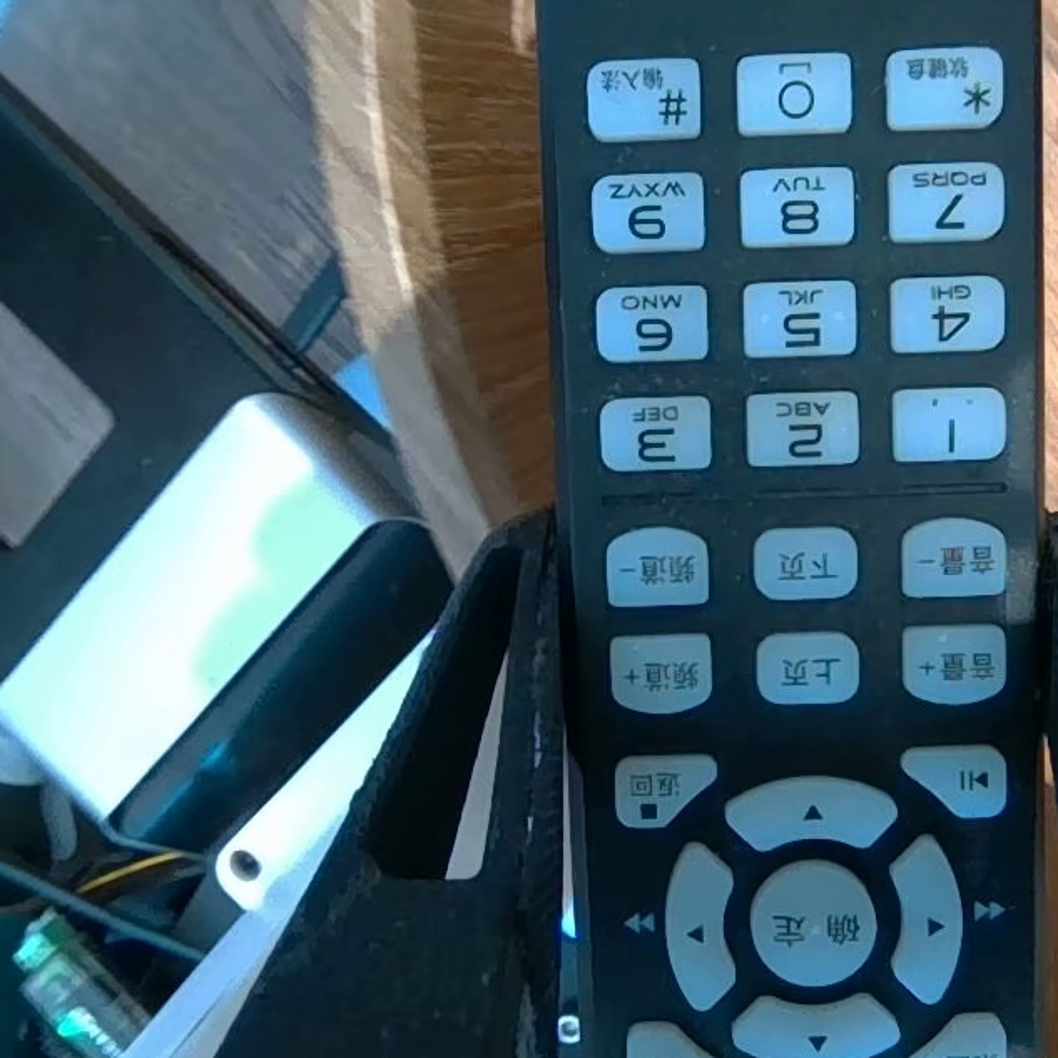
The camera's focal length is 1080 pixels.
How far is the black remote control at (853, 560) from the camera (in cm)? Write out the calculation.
Real span ~ 4.3 cm
Edges: (567, 562), (1037, 560)
Apparent span = sqrt((1037 - 567)**2 + (562 - 560)**2) = 470 px
Distance = focal length * real span / apparent span = 1080 * 4.3 / 470 = 9.9 cm
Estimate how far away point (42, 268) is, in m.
0.323
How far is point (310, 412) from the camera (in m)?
0.313
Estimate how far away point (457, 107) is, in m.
0.189
